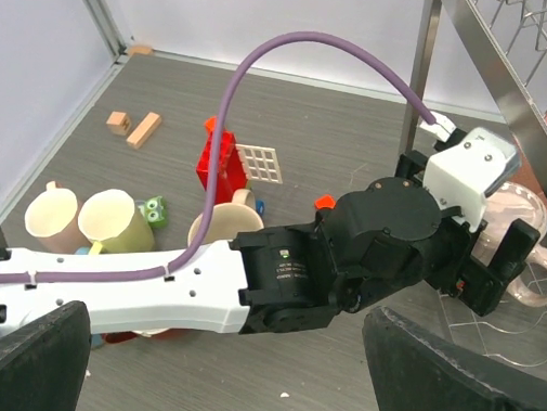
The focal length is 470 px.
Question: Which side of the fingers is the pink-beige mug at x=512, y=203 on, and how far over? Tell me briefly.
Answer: Measured left/right from the fingertips, the pink-beige mug at x=512, y=203 sits 266 mm right.

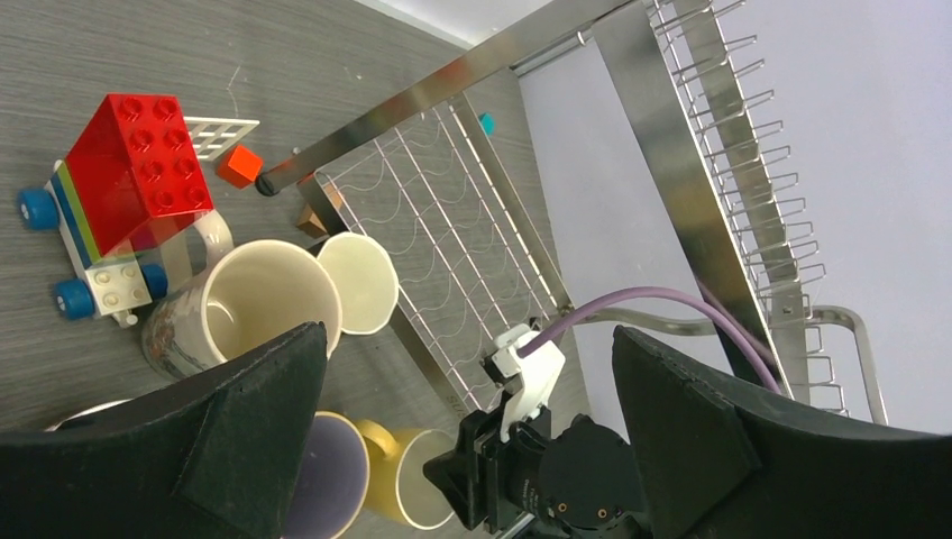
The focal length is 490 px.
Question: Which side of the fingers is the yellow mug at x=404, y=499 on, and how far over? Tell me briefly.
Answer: Measured left/right from the fingertips, the yellow mug at x=404, y=499 sits 59 mm left.

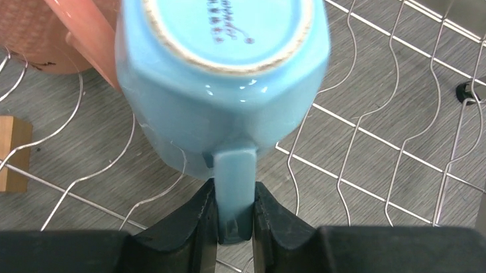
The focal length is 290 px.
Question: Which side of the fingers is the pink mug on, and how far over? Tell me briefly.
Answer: Measured left/right from the fingertips, the pink mug sits 89 mm left.

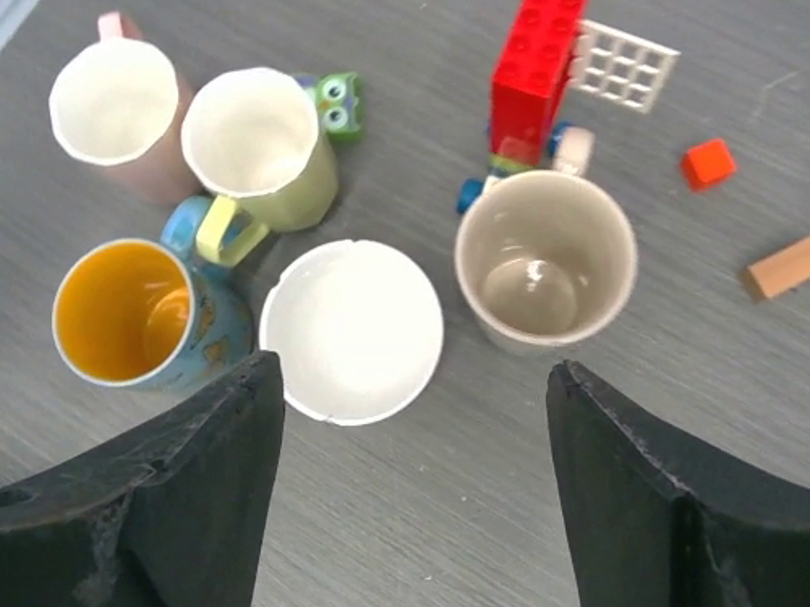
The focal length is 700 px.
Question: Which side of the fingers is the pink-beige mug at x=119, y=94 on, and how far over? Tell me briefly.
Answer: Measured left/right from the fingertips, the pink-beige mug at x=119, y=94 sits 189 mm left.

